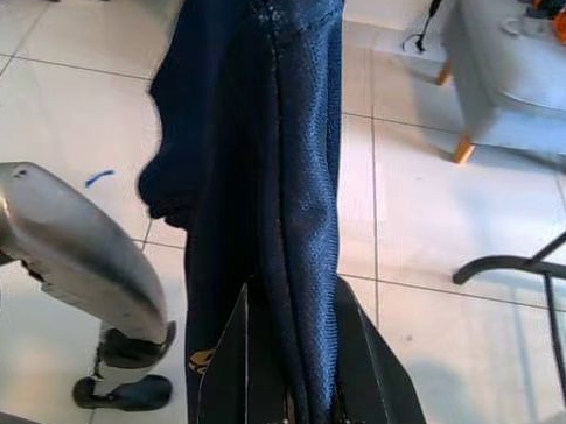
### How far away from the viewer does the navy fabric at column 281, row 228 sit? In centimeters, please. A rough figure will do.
About 7 cm from the camera.

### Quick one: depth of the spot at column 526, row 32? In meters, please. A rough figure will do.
The camera is 1.18 m from the spot at column 526, row 32.

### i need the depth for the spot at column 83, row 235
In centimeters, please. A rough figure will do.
Approximately 40 cm.

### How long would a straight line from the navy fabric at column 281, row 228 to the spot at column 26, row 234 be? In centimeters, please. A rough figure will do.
Close to 34 cm.

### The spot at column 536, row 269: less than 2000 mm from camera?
Yes

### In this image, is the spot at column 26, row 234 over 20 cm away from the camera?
Yes

